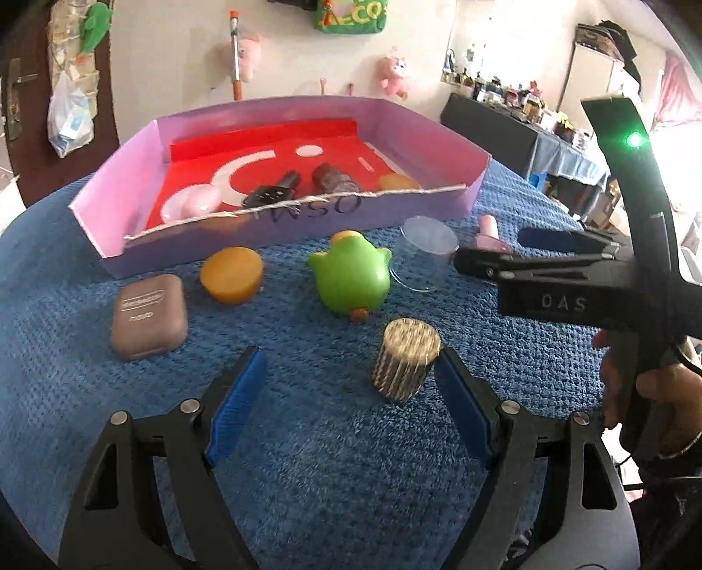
How far does the spot at pixel 521,85 sit from the spot at pixel 474,242 (meters)?
=> 1.96 m
At what distance from the camera does the spot at pixel 474,242 appear (meters)?
=> It's about 0.19 m away.
How distant is the spot at pixel 153,248 from the spot at pixel 194,325 (meters)?
=> It's about 0.06 m.
Quick one: depth of the spot at pixel 168,80 (meters)?
=> It's 0.77 m away.
Estimate the distance from the camera to the spot at pixel 194,325. Report lengths in meters.
=> Somewhere near 0.13 m.
